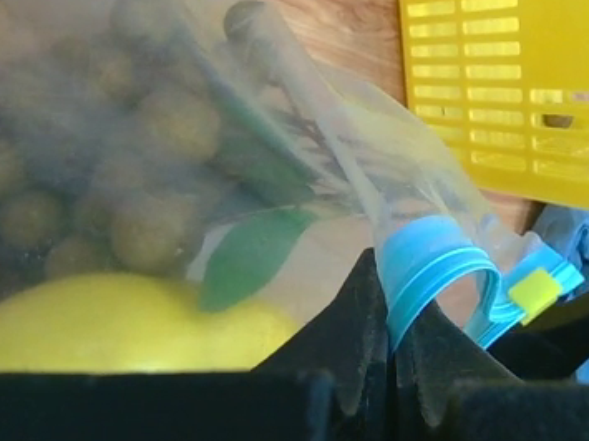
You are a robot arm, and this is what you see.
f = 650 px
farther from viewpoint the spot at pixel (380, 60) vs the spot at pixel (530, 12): the spot at pixel (380, 60)
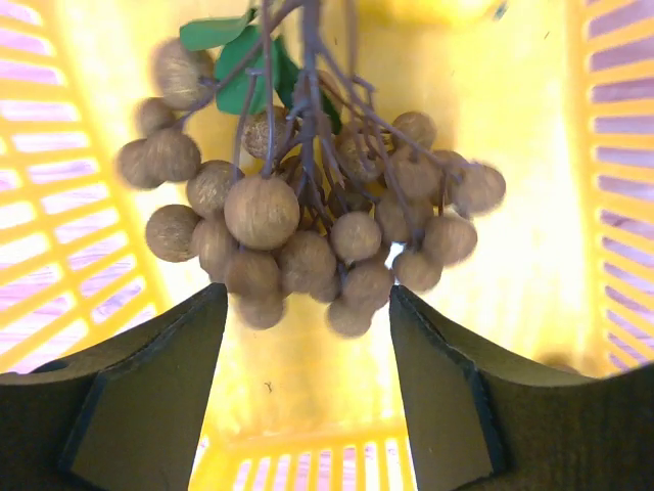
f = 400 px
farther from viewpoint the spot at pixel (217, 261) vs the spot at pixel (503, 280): the spot at pixel (503, 280)
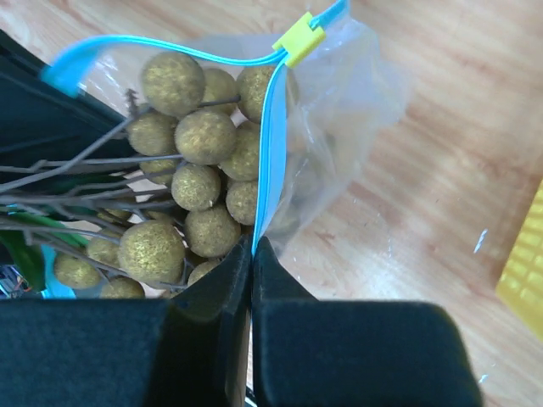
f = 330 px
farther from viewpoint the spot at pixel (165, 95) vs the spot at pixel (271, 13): the spot at pixel (271, 13)
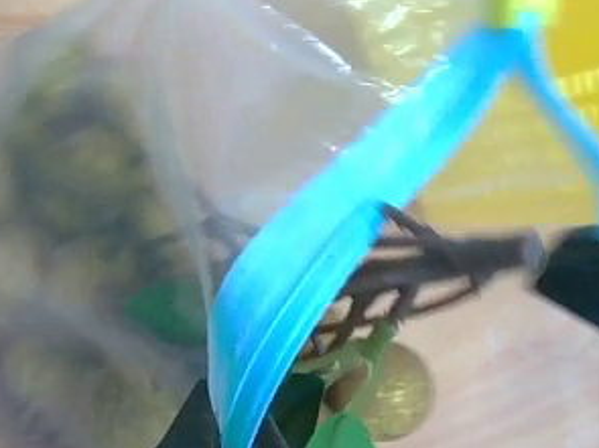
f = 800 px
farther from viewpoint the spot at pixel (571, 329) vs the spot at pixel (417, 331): the spot at pixel (571, 329)
